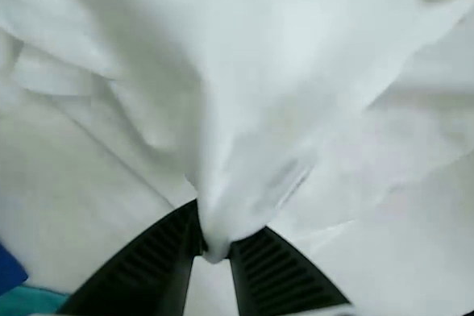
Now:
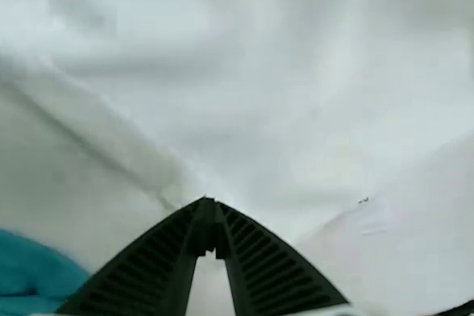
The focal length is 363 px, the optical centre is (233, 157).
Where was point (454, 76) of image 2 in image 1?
[418, 139]
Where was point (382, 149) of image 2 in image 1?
[373, 200]
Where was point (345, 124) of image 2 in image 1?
[338, 186]
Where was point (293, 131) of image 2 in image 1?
[297, 198]
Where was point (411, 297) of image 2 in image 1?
[428, 309]
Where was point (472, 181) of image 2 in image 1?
[457, 212]
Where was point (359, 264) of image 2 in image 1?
[376, 288]
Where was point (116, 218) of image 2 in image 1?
hidden
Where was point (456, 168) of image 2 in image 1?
[440, 205]
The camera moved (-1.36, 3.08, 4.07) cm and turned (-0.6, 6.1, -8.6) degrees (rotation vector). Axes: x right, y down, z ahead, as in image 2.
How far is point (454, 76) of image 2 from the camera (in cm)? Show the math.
In image 1: (418, 139)
Lens distortion: small
Corrected for the turn = (418, 139) rotated by (0.6, -6.1, 8.6) degrees = (373, 160)
Disparity in y = 160 − 76 = 84 px
Pixels from centre = 160 − 157 = 3 px
Depth = (focal length × move down − pixels from centre × move ahead) ÷ disparity = (363 × 3.08 − 3 × 4.07) ÷ 84 = (1118.04 − 12.21) ÷ 84 = 1105.83 ÷ 84 = 13.2 cm
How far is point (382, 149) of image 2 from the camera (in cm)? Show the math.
In image 1: (373, 200)
Lens distortion: small
Corrected for the turn = (373, 200) rotated by (0.6, -6.1, 8.6) degrees = (323, 212)
Disparity in y = 212 − 149 = 63 px
Pixels from centre = 212 − 157 = 55 px
Depth = (focal length × move down − pixels from centre × move ahead) ÷ disparity = (363 × 3.08 − 55 × 4.07) ÷ 63 = (1118.04 − 223.85) ÷ 63 = 894.19 ÷ 63 = 14.2 cm
